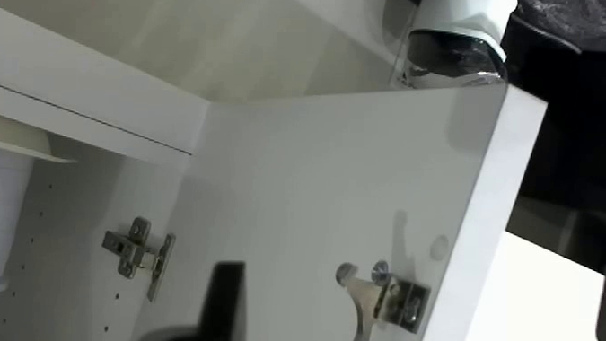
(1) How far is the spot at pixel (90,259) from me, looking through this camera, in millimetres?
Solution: about 642 millimetres
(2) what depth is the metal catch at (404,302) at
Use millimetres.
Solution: about 232 millimetres
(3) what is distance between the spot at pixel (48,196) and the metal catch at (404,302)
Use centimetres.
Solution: about 61.0 centimetres
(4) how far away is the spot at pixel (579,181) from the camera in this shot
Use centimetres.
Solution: about 151.4 centimetres
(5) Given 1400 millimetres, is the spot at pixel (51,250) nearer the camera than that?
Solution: yes
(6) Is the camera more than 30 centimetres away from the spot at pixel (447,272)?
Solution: no
